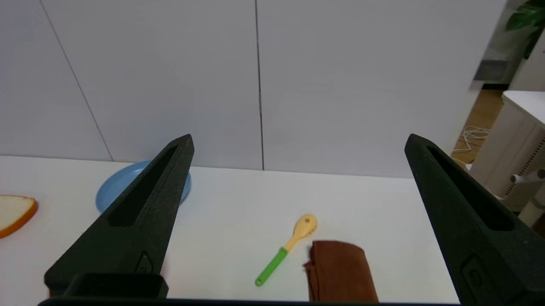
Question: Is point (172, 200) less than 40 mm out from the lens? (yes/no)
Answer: No

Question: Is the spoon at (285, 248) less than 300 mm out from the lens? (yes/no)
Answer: No

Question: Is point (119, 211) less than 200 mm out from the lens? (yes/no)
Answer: Yes

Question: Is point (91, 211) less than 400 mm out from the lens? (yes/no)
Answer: No

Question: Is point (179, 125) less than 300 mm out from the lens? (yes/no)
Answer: No

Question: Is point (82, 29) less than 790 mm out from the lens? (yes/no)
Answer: Yes

